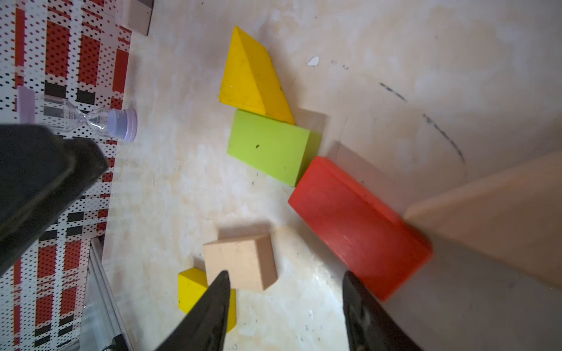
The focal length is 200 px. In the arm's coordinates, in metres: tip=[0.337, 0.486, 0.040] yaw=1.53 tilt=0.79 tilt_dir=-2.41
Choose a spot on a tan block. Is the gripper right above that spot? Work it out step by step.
Tan block: pixel (240, 261)
Going straight down, the gripper lands at: (309, 267)
Error right in the picture ~ -0.044 m
Error up in the picture ~ -0.002 m
Picture right, in the arm's axes = (cos(yaw), sin(yaw)) = (cos(1.53), sin(1.53)) = (0.041, 0.999)
Picture up, in the arm's axes = (-sin(yaw), cos(yaw)) = (-0.999, 0.041)
Move = error right * picture right + error up * picture up = -0.044 * (0.041, 0.999) + (-0.002) * (-0.999, 0.041) = (0.000, -0.044) m
New position = tip + move = (0.337, 0.486) + (0.000, -0.044) = (0.337, 0.442) m
Distance to move = sqrt(0.000**2 + (-0.044)**2) = 0.044 m
Lined up (within 0.02 m)? 0.044 >= 0.02, so no
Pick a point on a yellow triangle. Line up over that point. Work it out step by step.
Yellow triangle: pixel (252, 76)
Going straight down, the gripper lands at: (309, 267)
Error right in the picture ~ -0.015 m
Error up in the picture ~ 0.098 m
Picture right, in the arm's axes = (cos(yaw), sin(yaw)) = (cos(1.53), sin(1.53)) = (0.041, 0.999)
Picture up, in the arm's axes = (-sin(yaw), cos(yaw)) = (-0.999, 0.041)
Move = error right * picture right + error up * picture up = -0.015 * (0.041, 0.999) + 0.098 * (-0.999, 0.041) = (-0.099, -0.011) m
New position = tip + move = (0.337, 0.486) + (-0.099, -0.011) = (0.238, 0.475) m
Distance to move = sqrt((-0.099)**2 + (-0.011)**2) = 0.100 m
Lined up before the move (within 0.02 m)? 0.100 >= 0.02, so no
